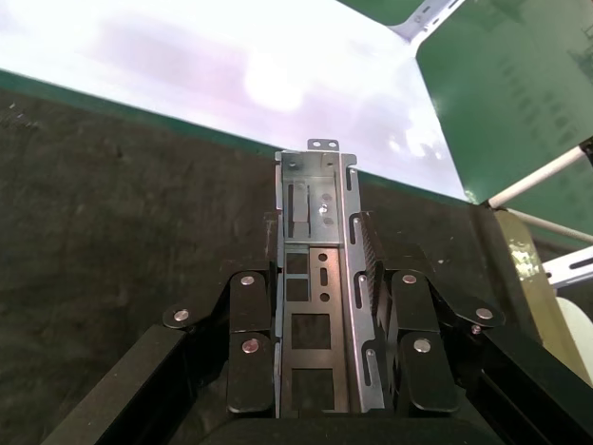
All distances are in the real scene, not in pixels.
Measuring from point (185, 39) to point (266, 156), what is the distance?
24.5 cm

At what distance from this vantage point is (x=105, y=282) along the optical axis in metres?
0.164

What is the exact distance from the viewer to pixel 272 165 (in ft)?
0.772

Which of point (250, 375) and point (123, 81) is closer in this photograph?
point (250, 375)

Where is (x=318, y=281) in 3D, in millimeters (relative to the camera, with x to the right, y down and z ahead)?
(8, 22, 156)

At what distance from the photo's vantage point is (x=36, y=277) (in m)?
0.152

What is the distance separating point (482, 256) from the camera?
30.1cm

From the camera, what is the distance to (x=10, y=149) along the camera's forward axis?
0.547ft

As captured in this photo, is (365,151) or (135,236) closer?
(135,236)

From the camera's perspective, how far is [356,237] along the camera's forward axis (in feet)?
0.520

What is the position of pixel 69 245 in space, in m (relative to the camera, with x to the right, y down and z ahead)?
(-0.090, 0.009, 0.162)

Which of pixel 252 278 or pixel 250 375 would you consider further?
pixel 252 278

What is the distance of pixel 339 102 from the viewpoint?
20.40 inches

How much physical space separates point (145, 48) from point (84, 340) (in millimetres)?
308

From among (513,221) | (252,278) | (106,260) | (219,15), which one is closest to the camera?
(252,278)

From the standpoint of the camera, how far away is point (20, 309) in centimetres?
14.4

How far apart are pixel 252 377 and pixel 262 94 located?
15.63 inches

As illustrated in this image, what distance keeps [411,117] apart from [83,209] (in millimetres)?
514

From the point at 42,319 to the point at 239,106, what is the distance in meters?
0.313

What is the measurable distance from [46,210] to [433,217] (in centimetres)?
23.6

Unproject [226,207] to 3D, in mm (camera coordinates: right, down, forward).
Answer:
(-35, -7, 208)

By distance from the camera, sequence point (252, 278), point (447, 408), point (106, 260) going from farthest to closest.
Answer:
1. point (106, 260)
2. point (252, 278)
3. point (447, 408)

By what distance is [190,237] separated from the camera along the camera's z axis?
191mm
